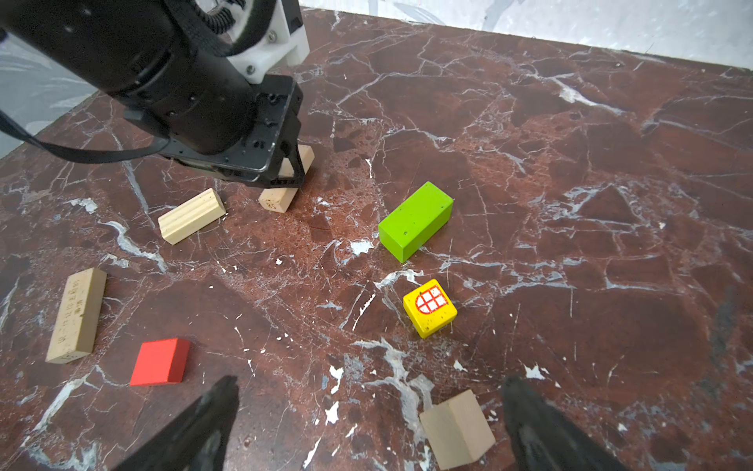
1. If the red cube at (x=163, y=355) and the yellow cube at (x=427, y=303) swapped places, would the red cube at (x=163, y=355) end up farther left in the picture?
no
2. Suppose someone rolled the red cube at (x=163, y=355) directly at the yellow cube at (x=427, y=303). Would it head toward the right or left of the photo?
right
